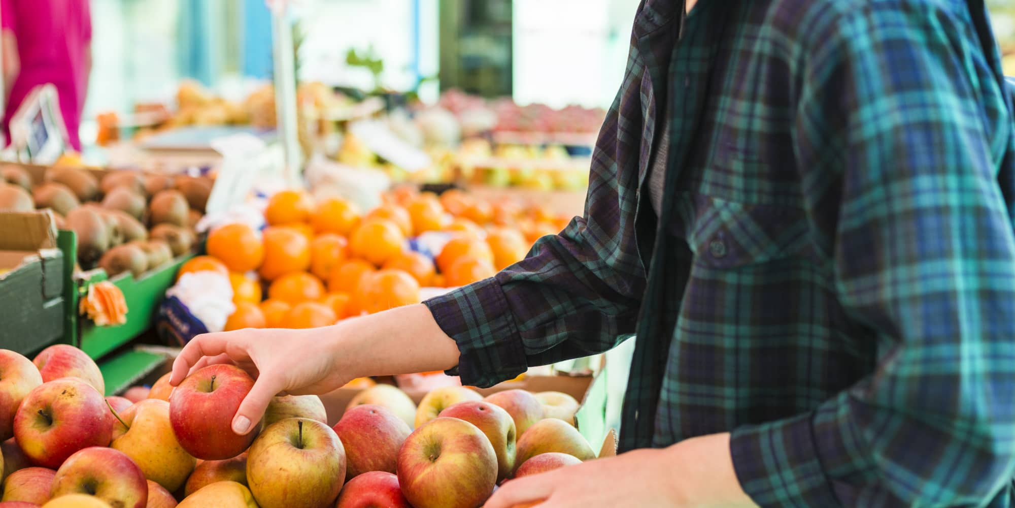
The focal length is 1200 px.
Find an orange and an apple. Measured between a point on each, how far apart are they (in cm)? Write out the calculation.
Orange: pixel (386, 290), depth ≈ 141.7 cm
Apple: pixel (61, 421), depth ≈ 91.6 cm
Gap across the image ≈ 21.7 cm
Depth gap = 141.7 - 91.6 = 50.1 cm
Straight-line distance = sqrt(gap across the image^2 + depth gap^2) = sqrt(21.7^2 + 50.1^2) = 54.6 cm
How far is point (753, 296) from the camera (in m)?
0.791
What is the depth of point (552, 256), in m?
0.951
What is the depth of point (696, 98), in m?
0.812
